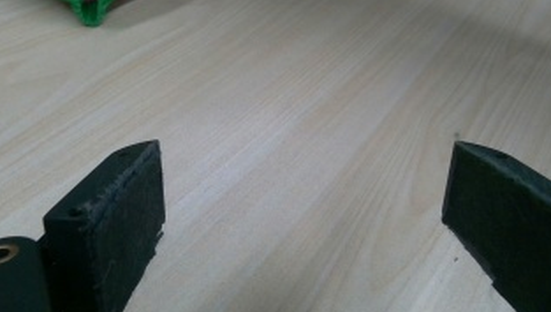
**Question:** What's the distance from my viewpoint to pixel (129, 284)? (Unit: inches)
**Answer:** Approximately 3.1 inches.

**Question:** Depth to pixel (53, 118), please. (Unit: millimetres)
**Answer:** Approximately 168 millimetres.

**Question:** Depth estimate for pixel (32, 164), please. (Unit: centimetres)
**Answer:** Approximately 15.4 centimetres.

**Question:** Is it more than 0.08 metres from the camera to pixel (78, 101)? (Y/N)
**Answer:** Y.

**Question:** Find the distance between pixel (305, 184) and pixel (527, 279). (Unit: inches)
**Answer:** Approximately 4.1 inches.

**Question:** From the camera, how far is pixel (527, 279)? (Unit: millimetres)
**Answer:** Approximately 72 millimetres.

